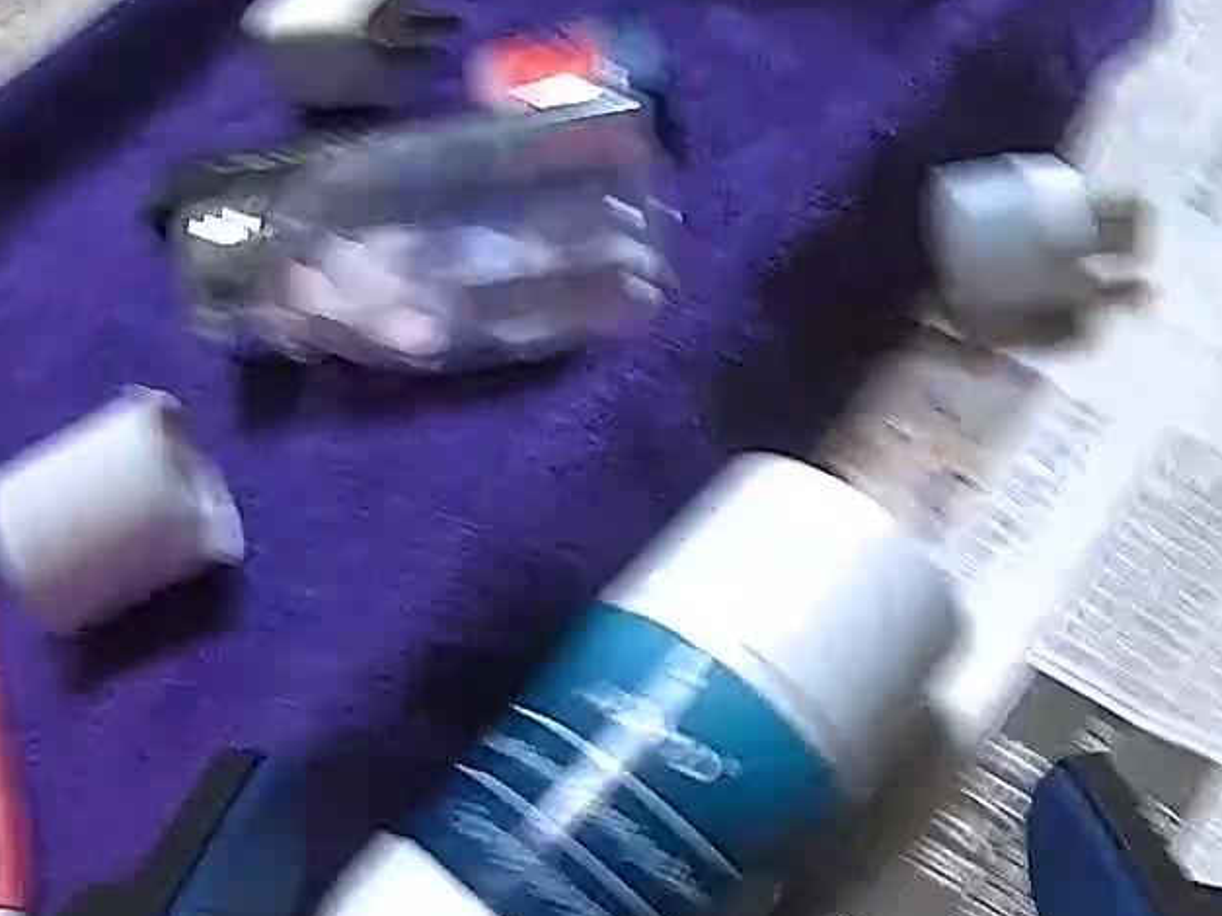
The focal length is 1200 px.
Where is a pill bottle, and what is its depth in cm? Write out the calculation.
Position in the image: (739, 690)
Endpoints: (538, 670), (777, 894)
Span in pixels = √((777 − 538)² + (894 − 670)²) = 328 px
True span ≈ 3.5 cm
Distance = focal length × true span / span in pixels = 1200 × 3.5 / 328 = 12.8 cm
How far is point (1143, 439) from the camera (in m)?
0.170
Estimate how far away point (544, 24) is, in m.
0.269
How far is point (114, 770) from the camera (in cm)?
16.2
